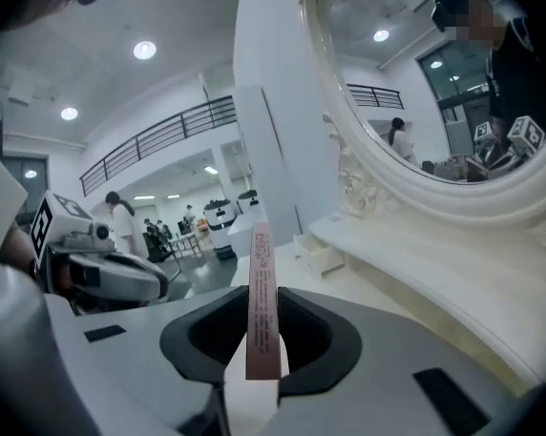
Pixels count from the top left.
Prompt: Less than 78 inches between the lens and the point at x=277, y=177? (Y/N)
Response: Y.

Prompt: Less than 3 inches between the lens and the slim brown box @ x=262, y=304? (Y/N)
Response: N.

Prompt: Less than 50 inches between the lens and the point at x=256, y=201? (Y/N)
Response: N.

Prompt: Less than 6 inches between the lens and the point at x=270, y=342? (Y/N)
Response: Y.

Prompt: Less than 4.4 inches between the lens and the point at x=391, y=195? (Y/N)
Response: N.

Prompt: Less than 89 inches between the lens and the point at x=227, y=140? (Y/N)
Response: N.

